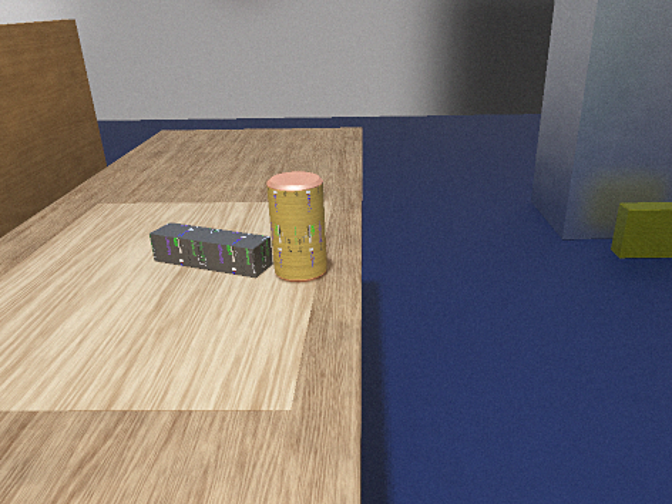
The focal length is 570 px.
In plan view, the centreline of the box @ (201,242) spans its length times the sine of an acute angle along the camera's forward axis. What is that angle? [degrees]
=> 23
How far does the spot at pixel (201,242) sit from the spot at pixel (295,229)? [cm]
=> 13.6
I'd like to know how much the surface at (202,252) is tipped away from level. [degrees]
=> 90
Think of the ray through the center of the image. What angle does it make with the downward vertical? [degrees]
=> 66
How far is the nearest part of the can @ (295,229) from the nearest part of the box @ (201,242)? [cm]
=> 1.1
